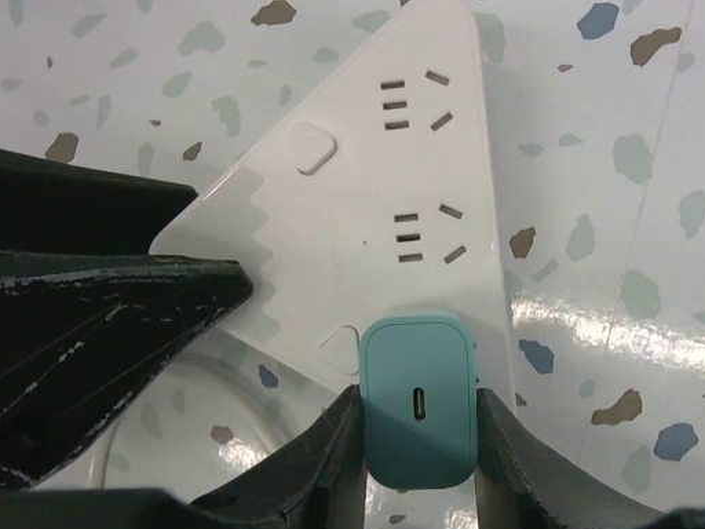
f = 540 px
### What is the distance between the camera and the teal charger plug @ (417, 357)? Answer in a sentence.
It's roughly 127 mm from the lens.

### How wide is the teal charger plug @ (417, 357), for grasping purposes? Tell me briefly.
Close to 26 mm.

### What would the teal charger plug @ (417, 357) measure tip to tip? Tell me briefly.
Somewhere around 42 mm.

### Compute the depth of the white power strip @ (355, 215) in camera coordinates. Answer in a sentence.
I'd estimate 171 mm.

